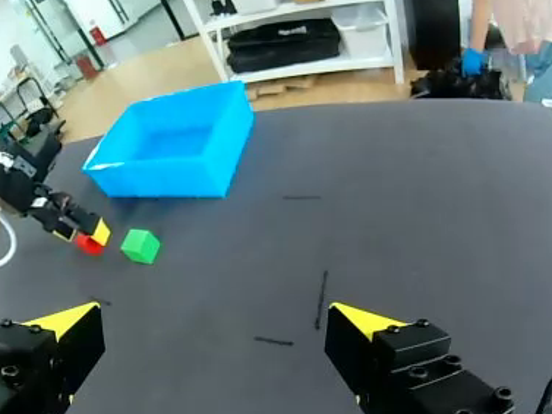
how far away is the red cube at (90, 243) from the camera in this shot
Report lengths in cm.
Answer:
36.4 centimeters
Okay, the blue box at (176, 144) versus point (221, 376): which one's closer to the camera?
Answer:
point (221, 376)
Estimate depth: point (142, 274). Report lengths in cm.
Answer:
34.2 centimeters
